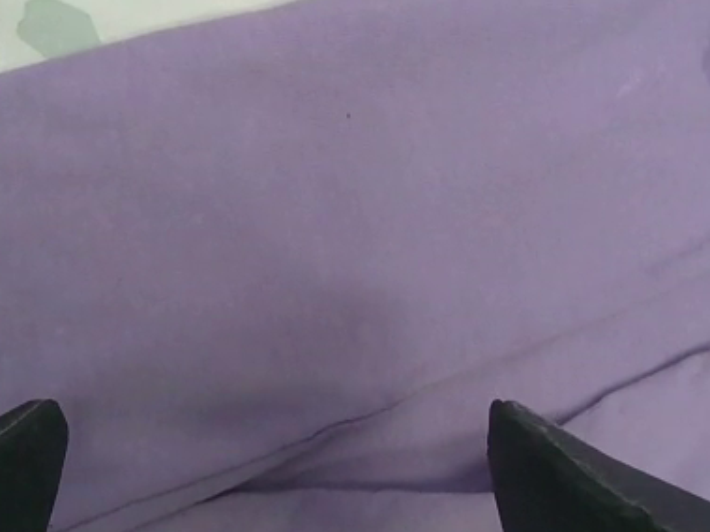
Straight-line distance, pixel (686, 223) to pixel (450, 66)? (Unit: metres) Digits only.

0.085

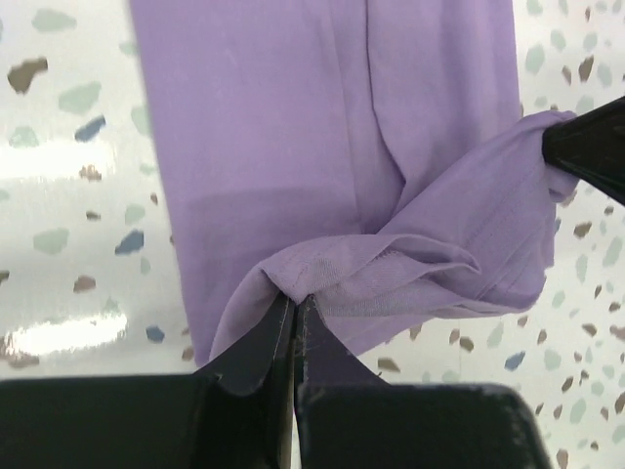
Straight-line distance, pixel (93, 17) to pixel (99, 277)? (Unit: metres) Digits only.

0.125

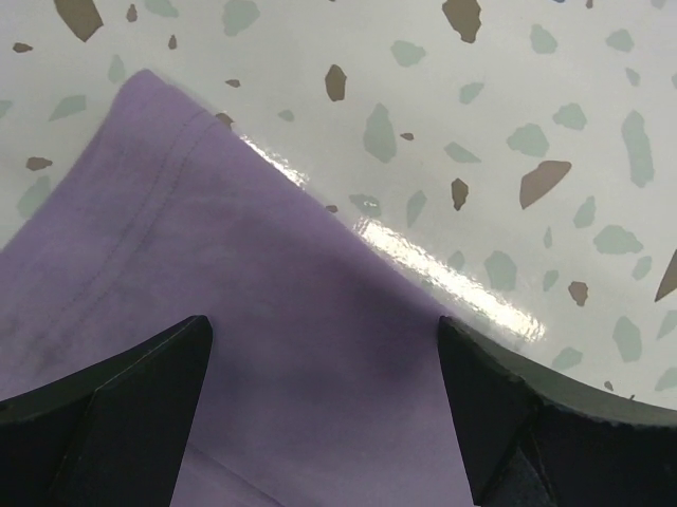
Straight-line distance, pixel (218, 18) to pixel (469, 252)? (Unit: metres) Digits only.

0.133

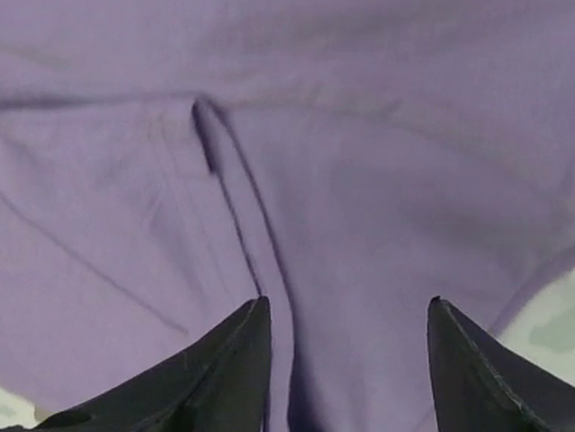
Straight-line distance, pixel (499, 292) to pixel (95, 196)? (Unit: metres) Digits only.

0.153

